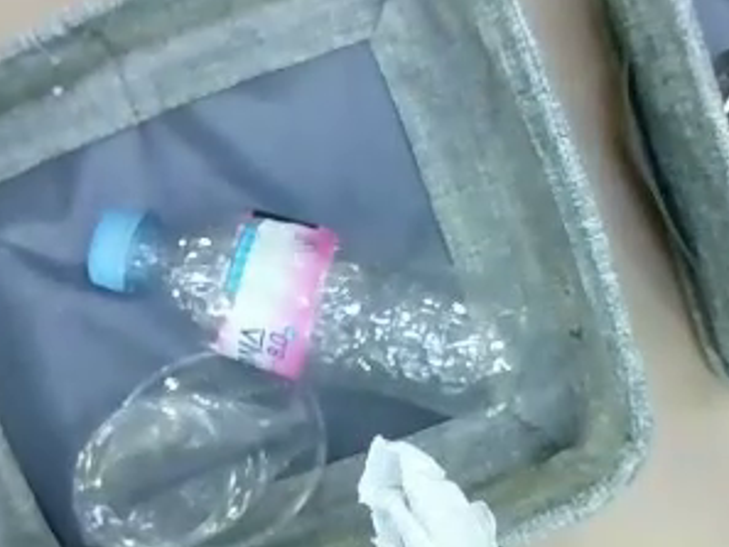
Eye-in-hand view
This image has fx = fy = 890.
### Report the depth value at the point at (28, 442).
It's 364 millimeters away.

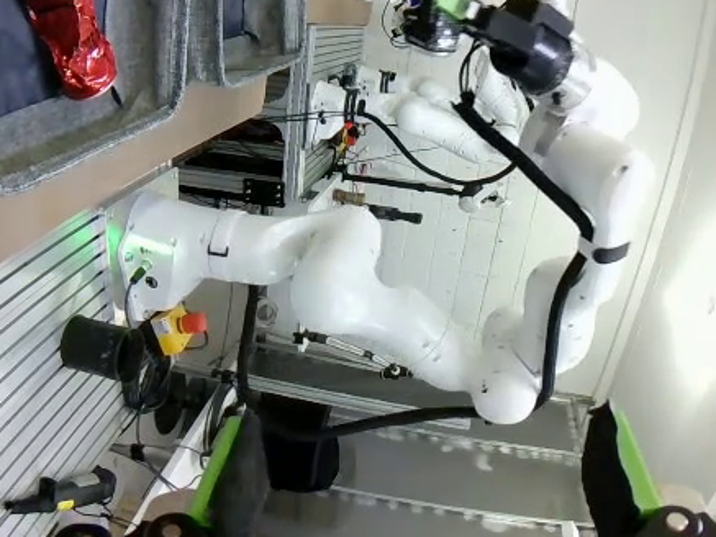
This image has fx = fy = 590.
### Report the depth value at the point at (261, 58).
It's 836 millimeters away.

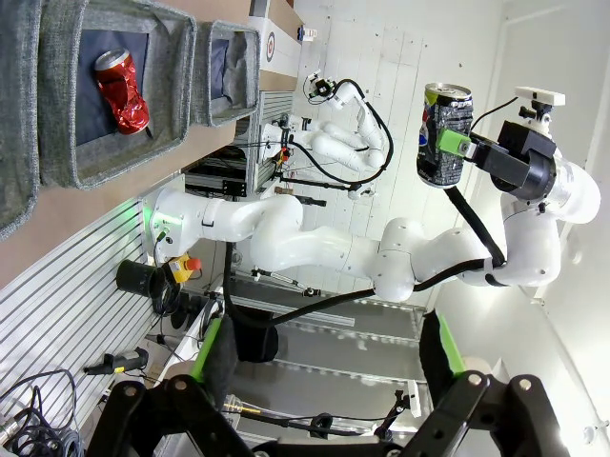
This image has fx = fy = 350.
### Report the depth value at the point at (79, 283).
It's 602 millimeters away.

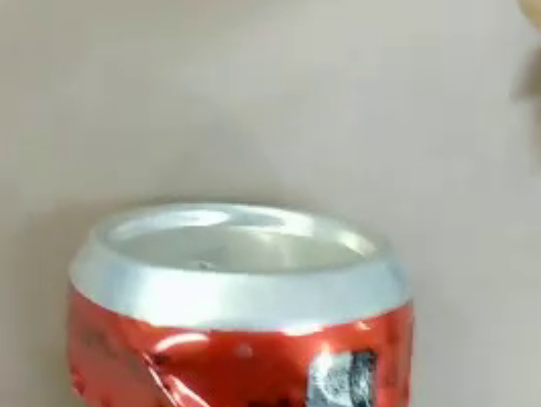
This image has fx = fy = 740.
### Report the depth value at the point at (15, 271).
It's 130 millimeters away.

